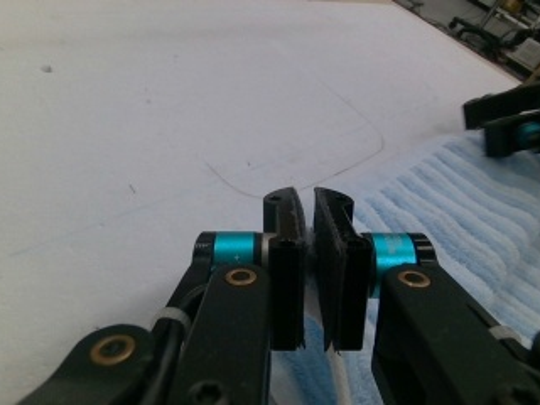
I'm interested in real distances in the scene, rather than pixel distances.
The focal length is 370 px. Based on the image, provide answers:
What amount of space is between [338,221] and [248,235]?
21 mm

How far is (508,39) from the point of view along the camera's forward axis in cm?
292.2

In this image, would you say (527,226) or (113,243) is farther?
(527,226)

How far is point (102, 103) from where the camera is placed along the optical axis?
20.3 cm

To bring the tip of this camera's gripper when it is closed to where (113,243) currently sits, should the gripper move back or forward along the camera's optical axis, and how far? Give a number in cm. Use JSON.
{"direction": "forward", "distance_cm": 3.4}

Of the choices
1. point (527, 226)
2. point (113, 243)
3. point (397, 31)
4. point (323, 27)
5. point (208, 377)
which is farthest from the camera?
point (397, 31)

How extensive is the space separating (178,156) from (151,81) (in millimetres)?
69

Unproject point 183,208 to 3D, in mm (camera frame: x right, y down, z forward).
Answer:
(-41, 3, 171)

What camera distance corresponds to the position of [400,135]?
0.285 meters

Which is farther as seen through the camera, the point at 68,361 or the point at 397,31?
the point at 397,31

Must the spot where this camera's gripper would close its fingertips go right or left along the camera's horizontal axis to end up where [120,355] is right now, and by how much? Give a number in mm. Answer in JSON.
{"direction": "left", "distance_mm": 30}

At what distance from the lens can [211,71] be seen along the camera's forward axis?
26.2 cm

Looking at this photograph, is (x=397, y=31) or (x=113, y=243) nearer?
(x=113, y=243)

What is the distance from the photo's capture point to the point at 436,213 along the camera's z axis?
8.03 inches

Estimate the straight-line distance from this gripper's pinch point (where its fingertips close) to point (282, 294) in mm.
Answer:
36

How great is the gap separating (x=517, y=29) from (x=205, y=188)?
371.5 cm

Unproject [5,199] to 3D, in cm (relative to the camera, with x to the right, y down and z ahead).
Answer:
(-10.6, -0.1, 14.6)

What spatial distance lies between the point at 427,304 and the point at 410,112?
0.290 meters

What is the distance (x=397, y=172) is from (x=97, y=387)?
21.9 cm

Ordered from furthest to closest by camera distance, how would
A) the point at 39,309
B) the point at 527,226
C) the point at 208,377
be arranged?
the point at 527,226
the point at 39,309
the point at 208,377

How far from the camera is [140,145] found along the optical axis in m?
0.190

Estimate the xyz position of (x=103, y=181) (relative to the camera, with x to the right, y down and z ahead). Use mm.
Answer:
(-76, -10, 167)

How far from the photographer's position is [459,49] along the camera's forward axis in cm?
50.4

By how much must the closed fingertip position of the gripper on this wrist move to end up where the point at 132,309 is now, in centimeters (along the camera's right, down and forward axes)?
(-5.9, 3.2, 1.9)

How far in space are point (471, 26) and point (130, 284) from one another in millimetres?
3603

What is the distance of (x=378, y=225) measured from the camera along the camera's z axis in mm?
187

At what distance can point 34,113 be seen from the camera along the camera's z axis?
18.2 cm
